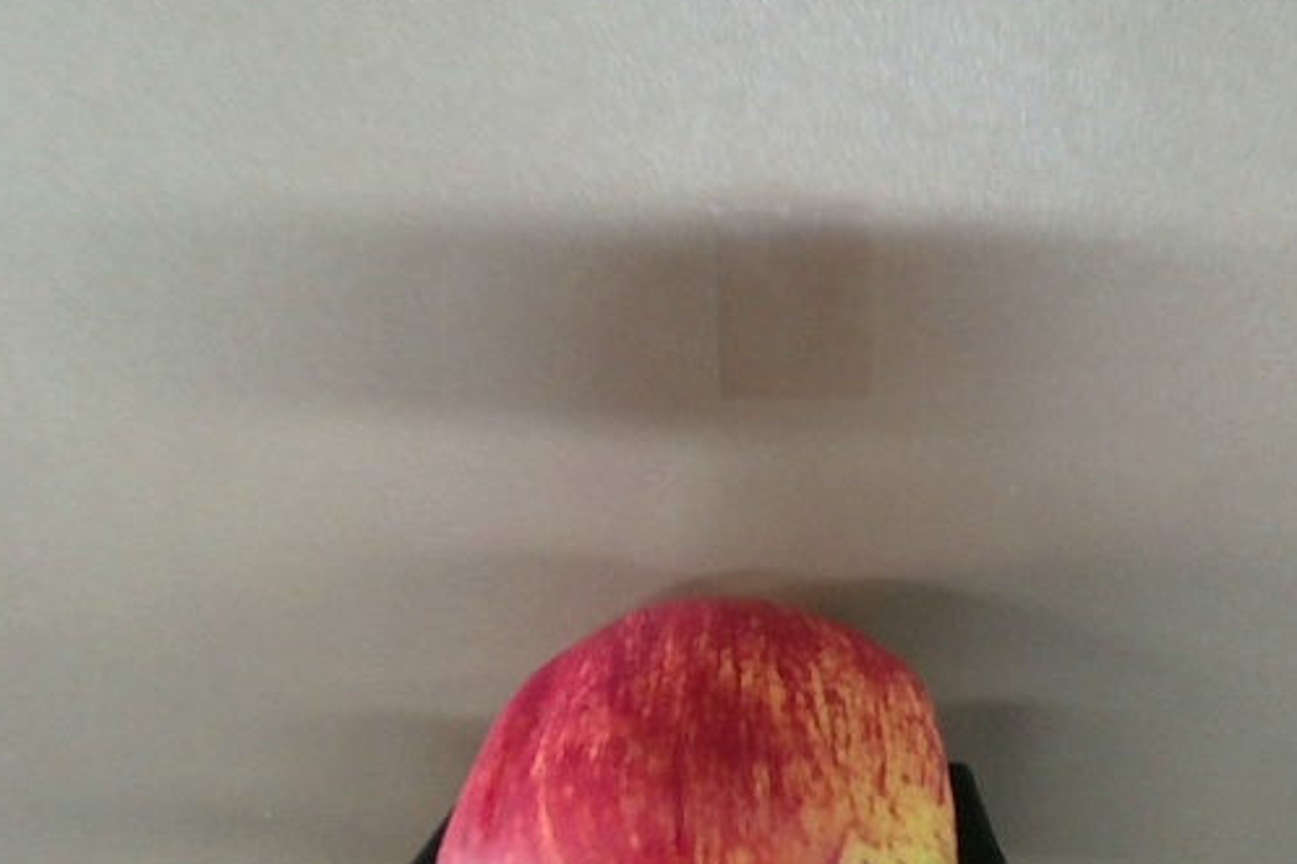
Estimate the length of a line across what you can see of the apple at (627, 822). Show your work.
True size ≈ 5.7 cm
Edge pixels: (450, 822), (953, 822)
Size in the image = 953 − 450 = 503 px
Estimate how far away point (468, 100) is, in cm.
14.2
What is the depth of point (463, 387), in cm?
15.2
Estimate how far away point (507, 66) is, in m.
0.14
